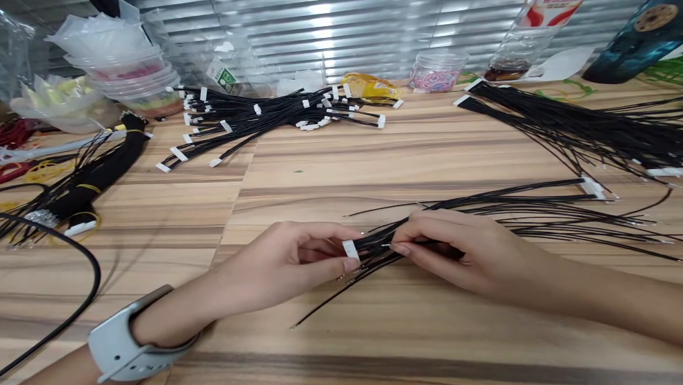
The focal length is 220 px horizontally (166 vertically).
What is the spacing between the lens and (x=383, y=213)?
0.767ft

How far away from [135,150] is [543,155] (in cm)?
58.1

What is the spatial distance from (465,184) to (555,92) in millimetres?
315

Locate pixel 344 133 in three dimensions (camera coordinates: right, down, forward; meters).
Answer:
(0.004, -0.121, 0.326)

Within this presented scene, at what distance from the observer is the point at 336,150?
0.990ft

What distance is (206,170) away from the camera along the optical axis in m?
0.287

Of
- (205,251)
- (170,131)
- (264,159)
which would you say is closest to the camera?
(205,251)

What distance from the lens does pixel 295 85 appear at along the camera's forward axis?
398 mm

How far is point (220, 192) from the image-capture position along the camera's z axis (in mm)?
263

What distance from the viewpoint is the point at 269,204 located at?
24.7 centimetres

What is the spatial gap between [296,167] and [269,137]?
10.3cm

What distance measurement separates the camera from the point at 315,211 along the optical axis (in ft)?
0.782

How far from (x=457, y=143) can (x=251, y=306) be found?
12.64 inches

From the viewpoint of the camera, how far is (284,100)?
35.8 centimetres

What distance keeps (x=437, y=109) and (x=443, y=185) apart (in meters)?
0.204

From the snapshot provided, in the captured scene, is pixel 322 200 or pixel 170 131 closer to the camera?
pixel 322 200

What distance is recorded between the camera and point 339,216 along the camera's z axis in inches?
9.11

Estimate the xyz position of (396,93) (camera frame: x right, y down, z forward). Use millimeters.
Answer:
(95, -225, 364)

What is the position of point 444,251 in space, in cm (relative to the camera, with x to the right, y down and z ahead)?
(7.7, 5.8, 18.1)

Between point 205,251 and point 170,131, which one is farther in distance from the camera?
point 170,131

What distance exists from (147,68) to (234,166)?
0.955 feet

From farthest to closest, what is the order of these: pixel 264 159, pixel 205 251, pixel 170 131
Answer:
1. pixel 170 131
2. pixel 264 159
3. pixel 205 251
